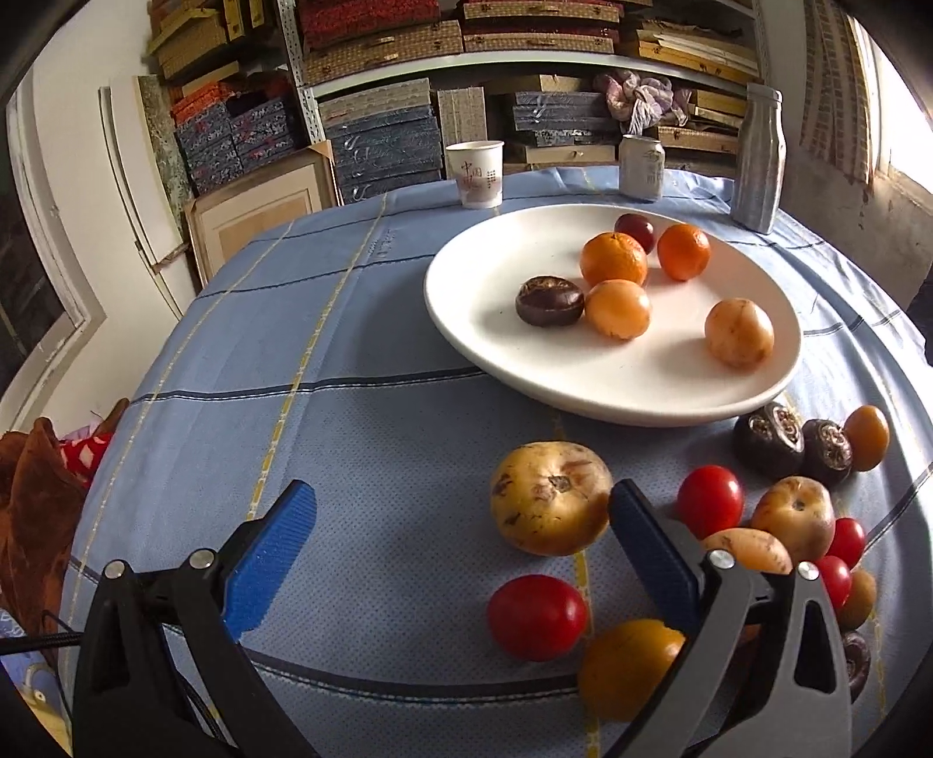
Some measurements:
If the image were mirrored left to right before planning, on which side, right or left, would the small orange fruit seen at (610, 256) appear? Answer in JSON.
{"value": "left"}
If the rule is 'grab the small orange fruit seen at (610, 256) unless it is farther from the camera than the can seen at (639, 154)', should the small orange fruit seen at (610, 256) be grabbed? Answer in JSON.
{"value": "yes"}
Pushing the can seen at (639, 154) leftward: does that bring it nearer the image centre? Answer in JSON.
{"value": "yes"}
